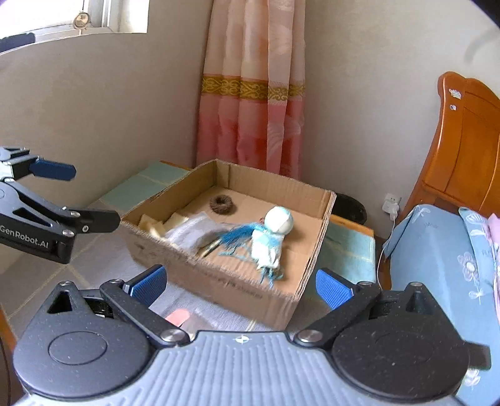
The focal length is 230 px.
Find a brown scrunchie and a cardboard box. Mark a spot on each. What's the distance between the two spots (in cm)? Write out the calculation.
Brown scrunchie: at (221, 203), depth ≈ 43.4 cm
Cardboard box: at (226, 281), depth ≈ 24.1 cm
Gap across the image ≈ 9.4 cm
Depth gap = 43.4 - 24.1 = 19.3 cm
Total distance = √(gap across the image² + depth gap²) = √(9.4² + 19.3²) = 21.5 cm
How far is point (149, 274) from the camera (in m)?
0.109
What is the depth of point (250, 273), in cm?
30.9
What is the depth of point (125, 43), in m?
0.356
